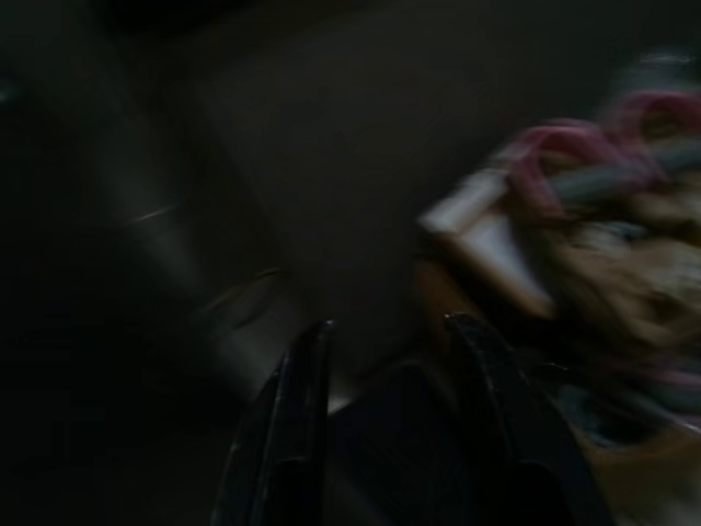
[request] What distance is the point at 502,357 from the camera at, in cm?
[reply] roughly 8.8 cm
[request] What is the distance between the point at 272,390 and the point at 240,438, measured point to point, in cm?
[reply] roughly 1.1 cm
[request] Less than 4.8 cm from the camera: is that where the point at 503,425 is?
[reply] no
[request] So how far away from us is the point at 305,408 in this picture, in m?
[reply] roughly 0.077 m
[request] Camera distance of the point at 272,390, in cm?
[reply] roughly 8.3 cm
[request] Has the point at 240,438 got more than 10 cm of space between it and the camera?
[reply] no
